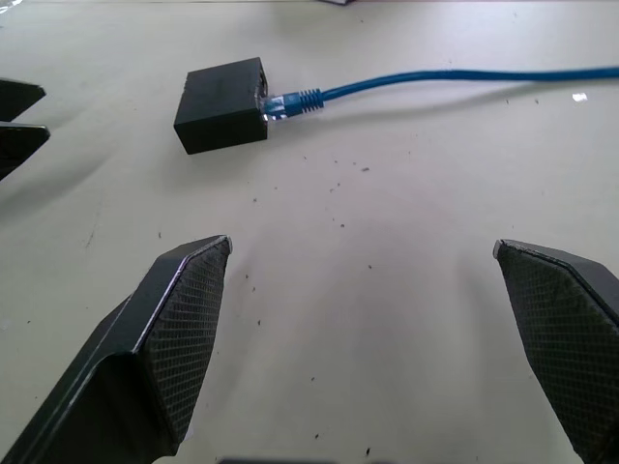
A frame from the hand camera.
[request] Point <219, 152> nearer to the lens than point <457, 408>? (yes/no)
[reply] no
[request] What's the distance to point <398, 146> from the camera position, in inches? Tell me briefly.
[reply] The camera is 6.1 inches from point <398, 146>.
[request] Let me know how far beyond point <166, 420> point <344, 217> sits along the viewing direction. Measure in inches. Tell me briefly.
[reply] 2.9 inches farther.
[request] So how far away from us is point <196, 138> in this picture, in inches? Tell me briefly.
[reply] Depth: 6.9 inches.
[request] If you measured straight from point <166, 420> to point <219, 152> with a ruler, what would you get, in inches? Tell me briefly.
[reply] ~5.3 inches
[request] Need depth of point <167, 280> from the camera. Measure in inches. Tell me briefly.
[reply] Around 2.8 inches.
